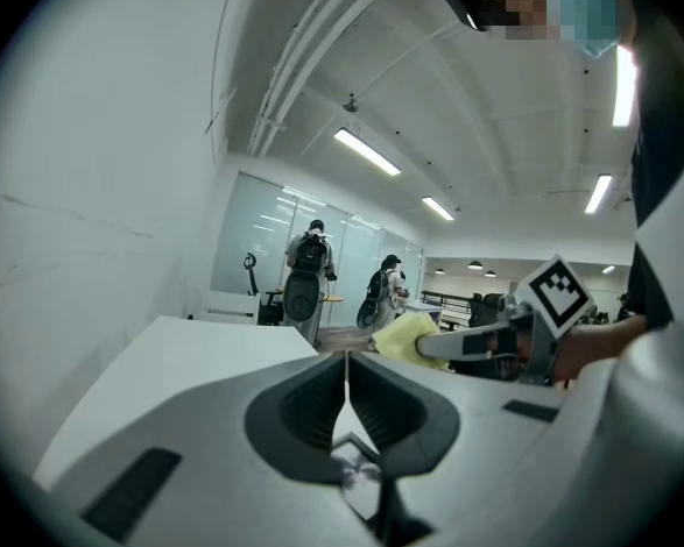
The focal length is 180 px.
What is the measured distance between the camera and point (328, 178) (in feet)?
9.691

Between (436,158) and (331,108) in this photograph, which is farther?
(436,158)

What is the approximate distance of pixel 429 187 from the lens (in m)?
3.408

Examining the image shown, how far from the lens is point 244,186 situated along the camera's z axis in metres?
2.209

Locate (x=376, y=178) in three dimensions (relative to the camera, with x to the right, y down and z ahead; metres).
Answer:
(0.773, -2.132, 3.580)

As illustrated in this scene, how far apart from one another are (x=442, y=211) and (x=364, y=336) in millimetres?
2958

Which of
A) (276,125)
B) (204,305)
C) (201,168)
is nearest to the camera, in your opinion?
(204,305)

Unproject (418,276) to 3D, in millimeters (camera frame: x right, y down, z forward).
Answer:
(2235, 95, 4842)

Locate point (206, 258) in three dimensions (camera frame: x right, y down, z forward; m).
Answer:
(-1.789, -0.179, 2.010)

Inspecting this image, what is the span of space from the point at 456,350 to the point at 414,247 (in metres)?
4.960

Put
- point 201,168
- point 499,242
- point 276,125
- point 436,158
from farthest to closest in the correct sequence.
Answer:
point 499,242 → point 436,158 → point 276,125 → point 201,168

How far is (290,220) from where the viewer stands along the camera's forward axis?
8.838 feet

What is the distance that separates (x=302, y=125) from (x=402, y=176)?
217.7 cm

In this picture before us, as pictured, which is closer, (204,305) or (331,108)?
(204,305)

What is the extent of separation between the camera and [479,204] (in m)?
3.705

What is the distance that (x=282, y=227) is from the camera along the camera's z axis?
103.84 inches

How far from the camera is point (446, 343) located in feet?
0.532

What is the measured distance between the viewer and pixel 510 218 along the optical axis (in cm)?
327.3

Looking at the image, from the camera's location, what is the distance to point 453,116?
5.679ft

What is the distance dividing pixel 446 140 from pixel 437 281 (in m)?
4.225

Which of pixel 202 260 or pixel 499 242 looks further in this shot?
pixel 499 242

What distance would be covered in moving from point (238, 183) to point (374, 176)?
2.757 metres

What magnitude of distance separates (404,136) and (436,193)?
1.649 metres
